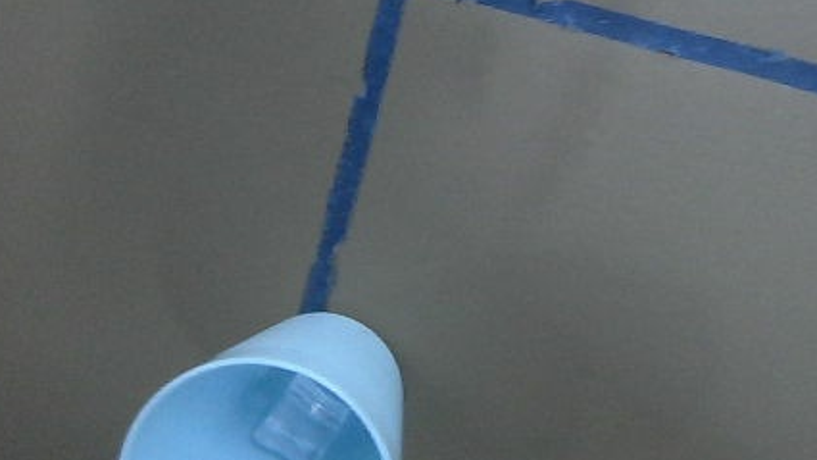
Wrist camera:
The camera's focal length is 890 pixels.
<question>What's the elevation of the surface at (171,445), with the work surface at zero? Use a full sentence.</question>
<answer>The surface at (171,445) is 57 millimeters above the work surface.</answer>
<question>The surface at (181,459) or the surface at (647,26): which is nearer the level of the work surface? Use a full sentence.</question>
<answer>Of the surface at (181,459) and the surface at (647,26), the surface at (647,26) is lower.</answer>
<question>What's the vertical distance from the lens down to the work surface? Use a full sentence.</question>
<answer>The lens's height over the work surface is 314 millimeters.</answer>
